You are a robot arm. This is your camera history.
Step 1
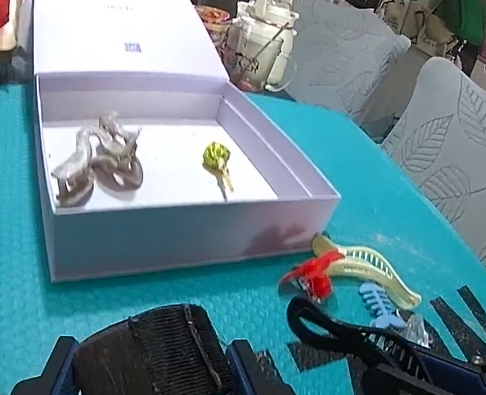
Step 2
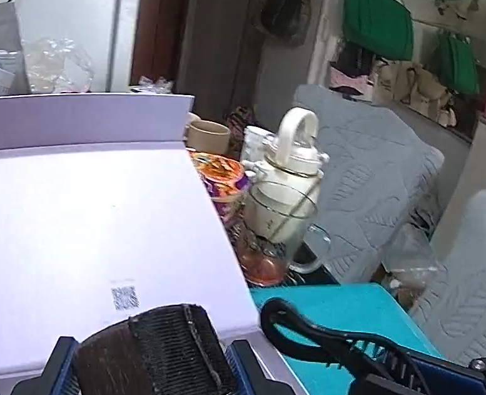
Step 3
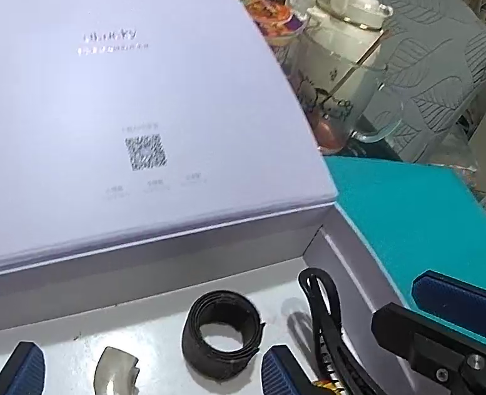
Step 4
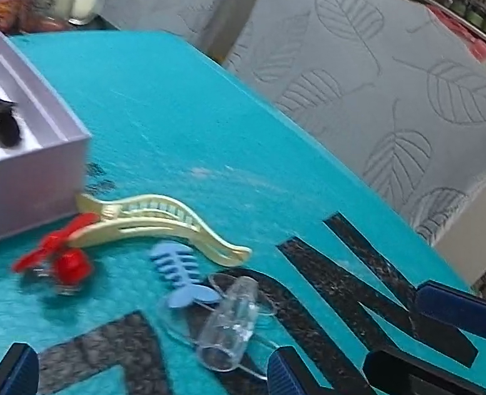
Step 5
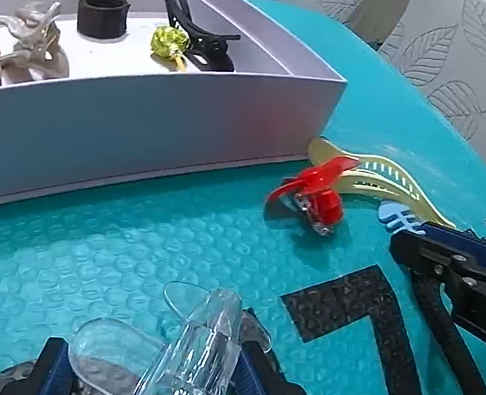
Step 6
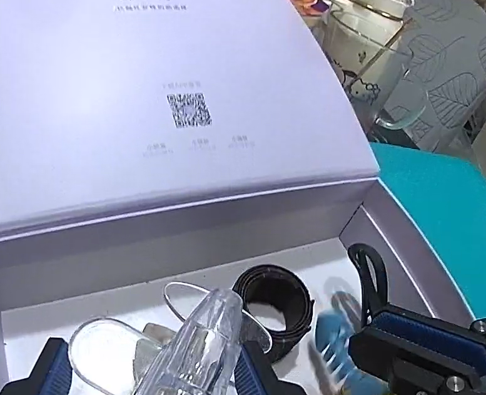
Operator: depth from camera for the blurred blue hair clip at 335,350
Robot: 16 cm.
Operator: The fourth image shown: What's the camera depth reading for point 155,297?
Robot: 21 cm.
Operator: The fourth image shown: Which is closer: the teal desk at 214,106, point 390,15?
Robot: The teal desk at 214,106.
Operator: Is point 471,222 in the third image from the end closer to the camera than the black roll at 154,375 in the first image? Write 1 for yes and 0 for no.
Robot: 0
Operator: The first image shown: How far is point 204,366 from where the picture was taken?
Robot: 9 cm.
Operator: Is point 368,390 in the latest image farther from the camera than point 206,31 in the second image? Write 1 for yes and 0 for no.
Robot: 0
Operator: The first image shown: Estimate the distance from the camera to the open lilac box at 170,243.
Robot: 25 cm.
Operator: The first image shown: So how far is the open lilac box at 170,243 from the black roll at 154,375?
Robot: 17 cm.
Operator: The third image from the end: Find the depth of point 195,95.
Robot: 40 cm.
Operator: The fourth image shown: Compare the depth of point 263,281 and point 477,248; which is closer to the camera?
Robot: Point 263,281.
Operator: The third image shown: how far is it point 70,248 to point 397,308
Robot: 14 cm.
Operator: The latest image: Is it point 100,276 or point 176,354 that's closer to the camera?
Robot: Point 176,354.
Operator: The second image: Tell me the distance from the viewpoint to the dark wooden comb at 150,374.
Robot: 8 cm.
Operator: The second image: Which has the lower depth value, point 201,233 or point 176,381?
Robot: Point 176,381.
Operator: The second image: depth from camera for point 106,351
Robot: 9 cm.
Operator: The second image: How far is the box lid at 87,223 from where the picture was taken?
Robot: 31 cm.
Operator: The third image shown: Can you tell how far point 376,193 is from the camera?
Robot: 34 cm.
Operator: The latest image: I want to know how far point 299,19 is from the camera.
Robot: 25 cm.
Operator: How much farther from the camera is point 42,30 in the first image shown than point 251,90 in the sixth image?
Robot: 17 cm.
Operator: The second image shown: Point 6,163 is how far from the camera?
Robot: 31 cm.
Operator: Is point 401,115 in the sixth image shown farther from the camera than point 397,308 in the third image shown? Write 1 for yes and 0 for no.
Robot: 1
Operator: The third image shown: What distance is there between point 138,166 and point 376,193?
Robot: 23 cm.
